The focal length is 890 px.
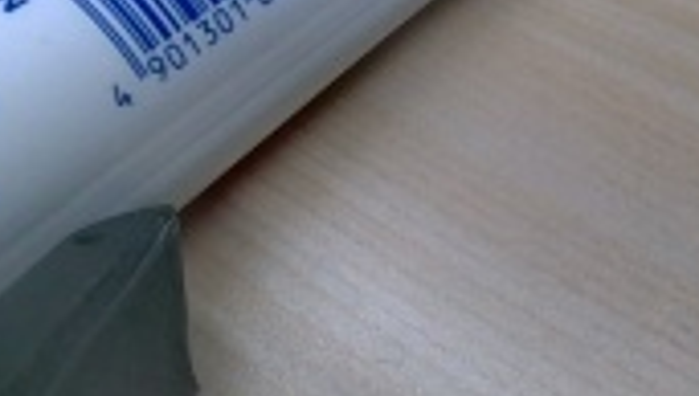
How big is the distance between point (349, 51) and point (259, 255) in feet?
0.093

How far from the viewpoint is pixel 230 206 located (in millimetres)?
120

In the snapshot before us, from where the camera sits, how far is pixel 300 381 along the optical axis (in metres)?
0.107

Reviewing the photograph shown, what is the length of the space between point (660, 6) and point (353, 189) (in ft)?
0.177

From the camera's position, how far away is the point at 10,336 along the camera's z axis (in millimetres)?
67

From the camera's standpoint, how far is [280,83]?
0.106m

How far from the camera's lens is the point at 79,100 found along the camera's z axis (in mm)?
92

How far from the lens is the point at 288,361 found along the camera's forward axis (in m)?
0.108

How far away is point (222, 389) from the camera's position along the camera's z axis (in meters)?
0.108

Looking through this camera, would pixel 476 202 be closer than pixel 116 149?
No

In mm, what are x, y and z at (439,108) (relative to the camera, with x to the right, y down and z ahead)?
(13, -13, 124)

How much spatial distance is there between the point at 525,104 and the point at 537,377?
3.9 centimetres

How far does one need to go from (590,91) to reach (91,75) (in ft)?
0.219

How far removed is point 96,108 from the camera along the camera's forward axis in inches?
3.68

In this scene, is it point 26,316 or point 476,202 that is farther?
point 476,202

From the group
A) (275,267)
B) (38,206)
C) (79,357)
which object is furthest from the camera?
(275,267)

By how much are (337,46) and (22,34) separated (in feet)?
0.118

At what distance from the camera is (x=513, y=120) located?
4.78 inches

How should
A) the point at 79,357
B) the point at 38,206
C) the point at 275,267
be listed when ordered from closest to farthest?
the point at 79,357, the point at 38,206, the point at 275,267

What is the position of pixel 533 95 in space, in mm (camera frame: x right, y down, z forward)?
(26, -14, 123)

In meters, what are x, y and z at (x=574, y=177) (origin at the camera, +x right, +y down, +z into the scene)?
(0.030, -0.003, 0.116)

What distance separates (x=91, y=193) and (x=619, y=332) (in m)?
0.062

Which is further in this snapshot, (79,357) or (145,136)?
(145,136)
